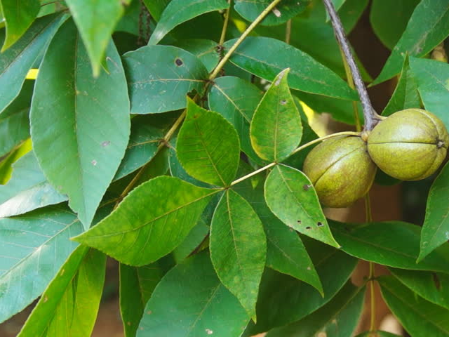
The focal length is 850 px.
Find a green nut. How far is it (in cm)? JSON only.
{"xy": [409, 144], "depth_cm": 38.0}
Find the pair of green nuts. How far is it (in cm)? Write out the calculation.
Pixel: (380, 149)
Edge pixels: (311, 182), (446, 131)
Apparent size = sqrt((446 - 311)^2 + (182 - 131)^2) = 144 px
Actual size: about 6.6 cm
Depth = focal length * actual size / apparent size = 850 * 6.6 / 144 = 39.0 cm
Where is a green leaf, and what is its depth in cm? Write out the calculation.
Pixel: (78, 122)
Edge pixels: (70, 21), (85, 227)
Apparent size = sqrt((85 - 70)^2 + (227 - 21)^2) = 207 px
Actual size: about 9.4 cm
Depth = focal length * actual size / apparent size = 850 * 9.4 / 207 = 38.6 cm
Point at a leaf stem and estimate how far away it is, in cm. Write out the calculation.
Pixel: (370, 272)
Edge pixels: (367, 193), (373, 331)
Apparent size = sqrt((373 - 367)^2 + (331 - 193)^2) = 138 px
Actual size: about 7.9 cm
Depth = focal length * actual size / apparent size = 850 * 7.9 / 138 = 48.7 cm
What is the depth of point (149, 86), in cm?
40.4
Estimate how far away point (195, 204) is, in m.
0.377
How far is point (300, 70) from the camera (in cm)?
42.3
